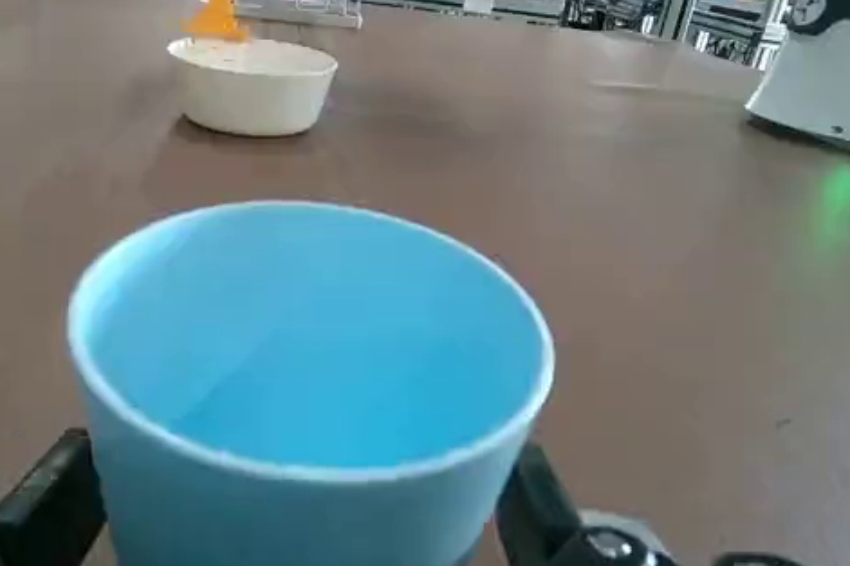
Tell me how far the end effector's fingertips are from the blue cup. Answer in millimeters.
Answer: roughly 14 millimeters
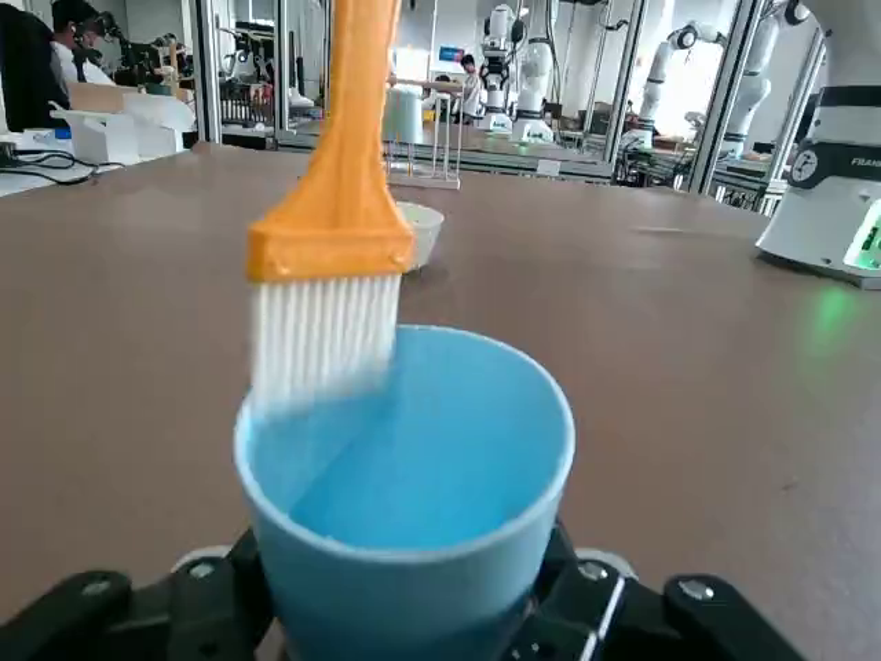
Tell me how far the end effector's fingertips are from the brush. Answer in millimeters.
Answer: roughly 84 millimeters
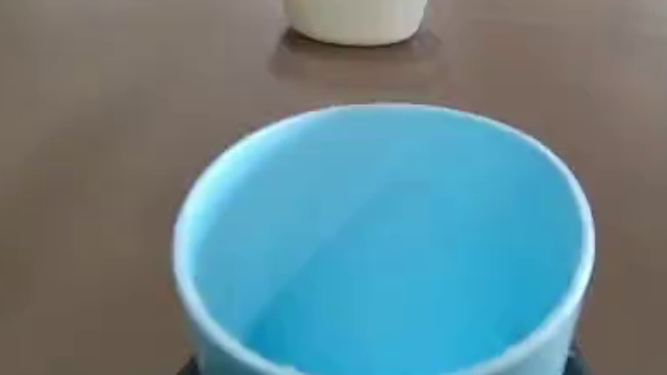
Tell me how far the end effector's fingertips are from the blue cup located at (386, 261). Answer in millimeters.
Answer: roughly 19 millimeters
